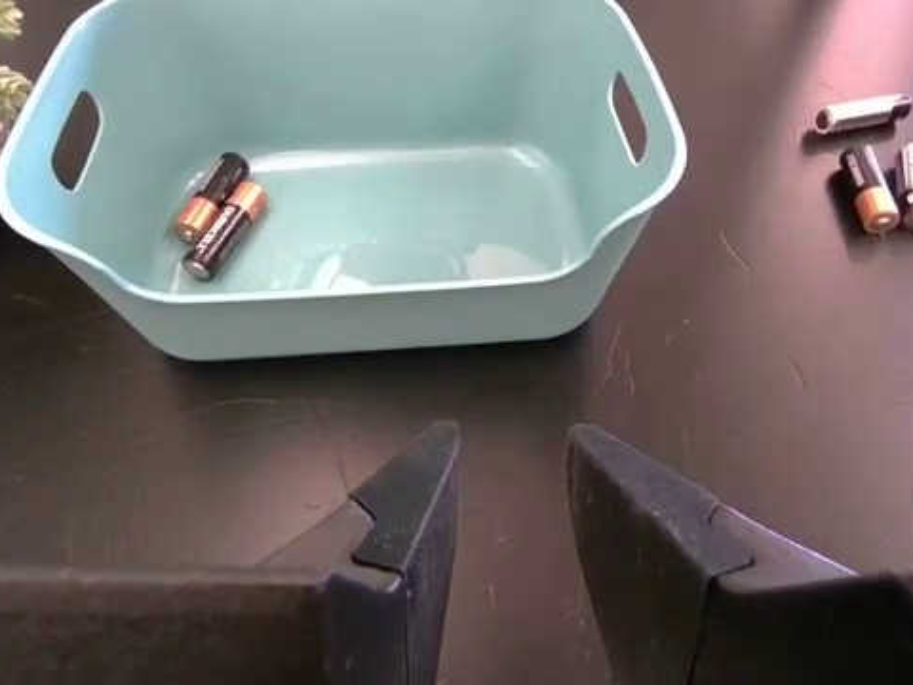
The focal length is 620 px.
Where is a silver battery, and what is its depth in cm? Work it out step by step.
Position in the image: (868, 113)
Edge pixels: (815, 121), (911, 106)
Size in pixels = √((911 − 815)² + (121 − 106)²) = 97 px
True size ≈ 5.3 cm
Depth = focal length × true size / size in pixels = 620 × 5.3 / 97 = 33.9 cm
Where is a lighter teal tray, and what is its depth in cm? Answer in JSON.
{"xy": [417, 115], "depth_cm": 27.9}
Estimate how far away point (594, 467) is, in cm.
8.8
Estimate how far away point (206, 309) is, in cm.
18.7
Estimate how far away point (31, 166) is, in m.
0.185
